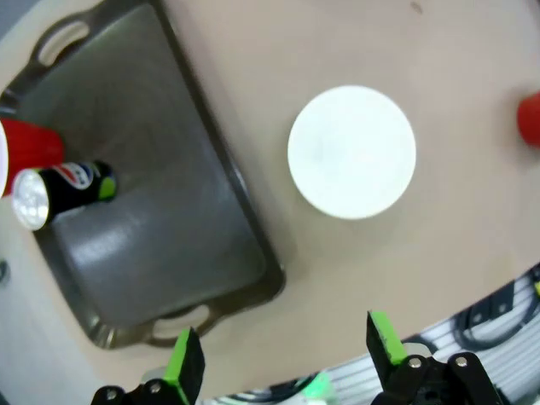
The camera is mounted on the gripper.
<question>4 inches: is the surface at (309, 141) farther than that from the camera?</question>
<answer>yes</answer>
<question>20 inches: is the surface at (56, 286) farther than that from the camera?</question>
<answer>no</answer>
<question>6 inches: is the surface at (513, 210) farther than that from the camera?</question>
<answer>yes</answer>
